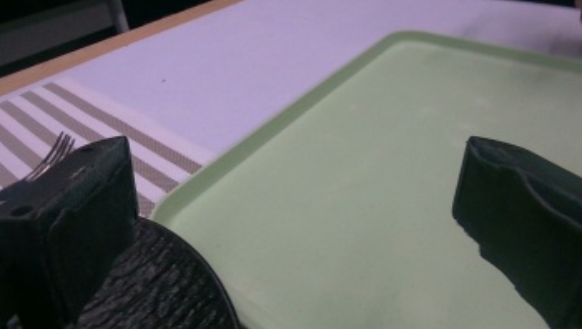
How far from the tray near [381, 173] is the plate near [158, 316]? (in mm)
164 mm.
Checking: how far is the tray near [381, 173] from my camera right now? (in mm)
249 mm.
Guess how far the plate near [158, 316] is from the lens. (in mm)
155 mm.
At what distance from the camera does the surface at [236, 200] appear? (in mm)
228 mm.
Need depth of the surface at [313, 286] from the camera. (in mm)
182 mm.
